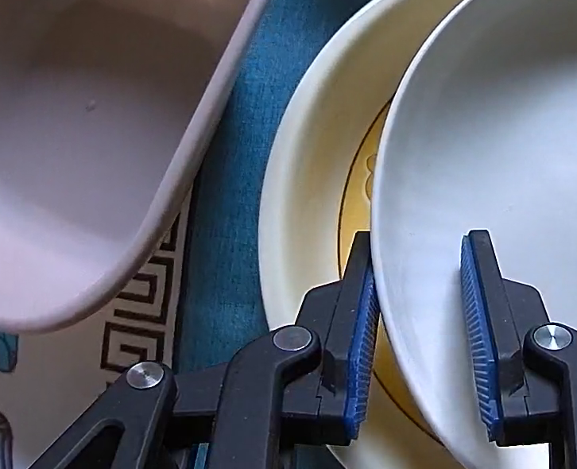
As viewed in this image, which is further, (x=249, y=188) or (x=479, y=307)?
(x=249, y=188)

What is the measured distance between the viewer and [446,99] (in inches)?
4.81

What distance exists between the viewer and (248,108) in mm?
164

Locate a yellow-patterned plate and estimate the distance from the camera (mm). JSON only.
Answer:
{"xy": [319, 143], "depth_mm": 128}

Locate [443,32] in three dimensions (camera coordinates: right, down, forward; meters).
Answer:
(0.040, -0.053, 0.115)

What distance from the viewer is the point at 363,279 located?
10.4 centimetres

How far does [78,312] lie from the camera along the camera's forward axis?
9.6 cm

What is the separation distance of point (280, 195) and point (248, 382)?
0.182 feet

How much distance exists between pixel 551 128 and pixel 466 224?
0.137ft

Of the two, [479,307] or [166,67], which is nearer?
[479,307]

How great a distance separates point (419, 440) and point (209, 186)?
99 mm

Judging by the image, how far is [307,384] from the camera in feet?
0.27

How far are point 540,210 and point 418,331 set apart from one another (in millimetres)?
51

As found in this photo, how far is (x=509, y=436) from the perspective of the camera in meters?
0.07

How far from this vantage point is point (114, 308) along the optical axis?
155 mm

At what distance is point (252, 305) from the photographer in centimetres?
15.1

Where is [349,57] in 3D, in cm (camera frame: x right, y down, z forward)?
(1.6, -4.9, 12.9)

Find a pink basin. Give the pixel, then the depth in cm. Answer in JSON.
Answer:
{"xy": [49, 79], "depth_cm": 17.1}

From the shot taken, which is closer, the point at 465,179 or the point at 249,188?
the point at 465,179
